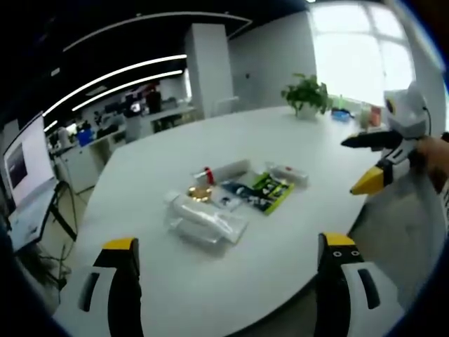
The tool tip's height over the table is 4.7 inches.
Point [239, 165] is 1.0 inches above the table.
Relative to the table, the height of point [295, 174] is 1.2 inches.
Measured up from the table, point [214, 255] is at 0.0 inches.
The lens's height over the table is 8.9 inches.
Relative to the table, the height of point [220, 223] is 0.6 inches.
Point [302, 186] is 0.0 inches above the table.
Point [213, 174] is 1.1 inches above the table.
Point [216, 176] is 0.8 inches above the table.
